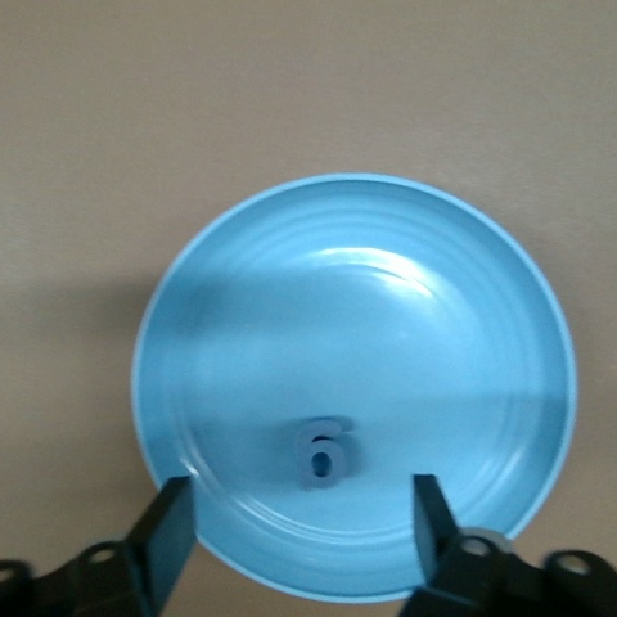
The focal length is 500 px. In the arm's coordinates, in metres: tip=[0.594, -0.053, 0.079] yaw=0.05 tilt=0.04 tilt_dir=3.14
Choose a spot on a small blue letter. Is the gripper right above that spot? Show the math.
Small blue letter: pixel (323, 455)
Going straight down, the gripper lands at: (318, 415)
Gap right in the picture ≈ 0.002 m
Gap up in the picture ≈ -0.020 m
Picture right, in the arm's axes = (cos(yaw), sin(yaw)) = (cos(0.05), sin(0.05)) = (0.999, 0.050)
Picture up, in the arm's axes = (-sin(yaw), cos(yaw)) = (-0.050, 0.999)
Move = gap right * picture right + gap up * picture up = 0.002 * (0.999, 0.050) + (-0.020) * (-0.050, 0.999) = (0.003, -0.020) m
Target = tip + move = (0.594, -0.053) + (0.003, -0.020) = (0.597, -0.073) m
Length of the move = sqrt(0.003^2 + (-0.020)^2) = 0.02022 m
Lined up (within 0.02 m)? 0.02022 >= 0.02, so no
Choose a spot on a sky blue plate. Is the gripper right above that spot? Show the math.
Sky blue plate: pixel (436, 295)
Going straight down, the gripper lands at: (318, 415)
Gap right in the picture ≈ 0.056 m
Gap up in the picture ≈ 0.058 m
Picture right, in the arm's axes = (cos(yaw), sin(yaw)) = (cos(0.05), sin(0.05)) = (0.999, 0.050)
Picture up, in the arm's axes = (-sin(yaw), cos(yaw)) = (-0.050, 0.999)
Move = gap right * picture right + gap up * picture up = 0.056 * (0.999, 0.050) + 0.058 * (-0.050, 0.999) = (0.053, 0.061) m
Target = tip + move = (0.594, -0.053) + (0.053, 0.061) = (0.647, 0.008) m
Length of the move = sqrt(0.053^2 + 0.061^2) = 0.081 m
Lined up (within 0.02 m)? 0.081 >= 0.02, so no
